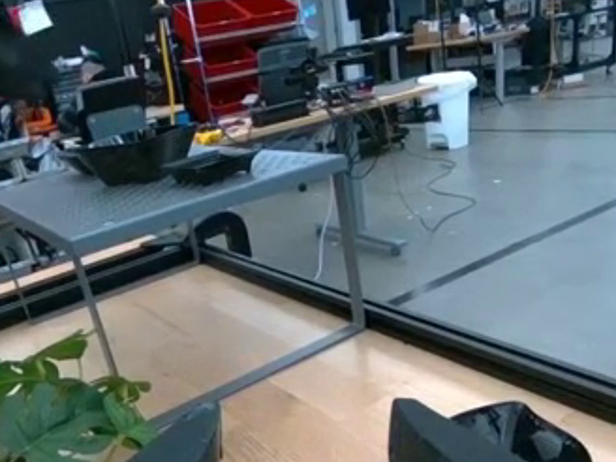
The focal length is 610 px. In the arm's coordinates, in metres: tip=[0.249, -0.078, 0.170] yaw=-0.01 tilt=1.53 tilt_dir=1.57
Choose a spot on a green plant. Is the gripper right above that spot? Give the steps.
Green plant: pixel (44, 419)
Where the gripper would land: below the image
Offset right in the image ≈ -0.127 m
Offset up in the image ≈ 0.165 m
Image right, in the arm's axes = (cos(yaw), sin(yaw)) = (cos(-0.01), sin(-0.01)) = (1.000, -0.010)
Image up, in the arm's axes = (-sin(yaw), cos(yaw)) = (0.010, 1.000)
Move = offset right * image right + offset up * image up = -0.127 * (1.000, -0.010) + 0.165 * (0.010, 1.000) = (-0.125, 0.166) m
Target = tip + move = (0.249, -0.078) + (-0.125, 0.166) = (0.124, 0.088) m
Distance to move = sqrt((-0.125)^2 + 0.166^2) = 0.208 m
Lined up (within 0.02 m)? 0.208 >= 0.02, so no
